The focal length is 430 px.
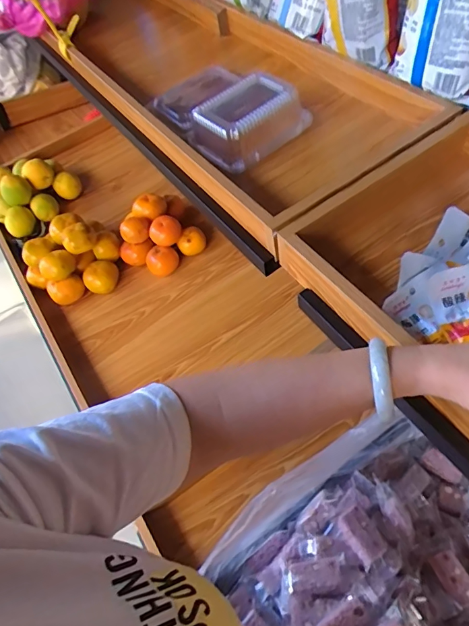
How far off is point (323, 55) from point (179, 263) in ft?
1.869

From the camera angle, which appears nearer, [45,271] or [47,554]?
[47,554]

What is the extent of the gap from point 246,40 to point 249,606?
1.006 meters

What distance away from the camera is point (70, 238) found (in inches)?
41.57

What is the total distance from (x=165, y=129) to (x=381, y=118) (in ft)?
1.140

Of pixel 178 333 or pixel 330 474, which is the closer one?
pixel 330 474

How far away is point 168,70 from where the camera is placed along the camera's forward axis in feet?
3.025

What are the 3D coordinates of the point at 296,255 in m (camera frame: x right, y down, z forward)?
(0.074, -0.069, 0.507)

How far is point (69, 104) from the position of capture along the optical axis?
2.001 meters

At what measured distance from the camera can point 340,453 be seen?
2.141ft

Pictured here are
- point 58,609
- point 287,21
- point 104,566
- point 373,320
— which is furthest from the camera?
point 287,21

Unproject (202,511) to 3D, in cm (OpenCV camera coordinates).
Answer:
(-5.7, 35.3, 76.3)

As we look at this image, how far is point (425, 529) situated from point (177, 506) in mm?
408

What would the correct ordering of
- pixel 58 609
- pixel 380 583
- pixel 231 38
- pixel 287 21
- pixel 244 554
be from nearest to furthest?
pixel 58 609, pixel 380 583, pixel 244 554, pixel 287 21, pixel 231 38

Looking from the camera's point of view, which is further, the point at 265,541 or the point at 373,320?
the point at 265,541

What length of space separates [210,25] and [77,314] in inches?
29.07

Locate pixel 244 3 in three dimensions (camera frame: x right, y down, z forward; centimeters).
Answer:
(1.9, -60.5, 82.7)

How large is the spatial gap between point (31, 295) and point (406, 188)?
936 millimetres

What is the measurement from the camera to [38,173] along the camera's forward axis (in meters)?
1.257

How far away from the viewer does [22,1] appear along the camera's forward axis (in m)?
1.014

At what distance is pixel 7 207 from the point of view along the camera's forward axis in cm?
126.2

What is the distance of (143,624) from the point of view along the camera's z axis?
0.242m

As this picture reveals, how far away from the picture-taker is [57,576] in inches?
9.45
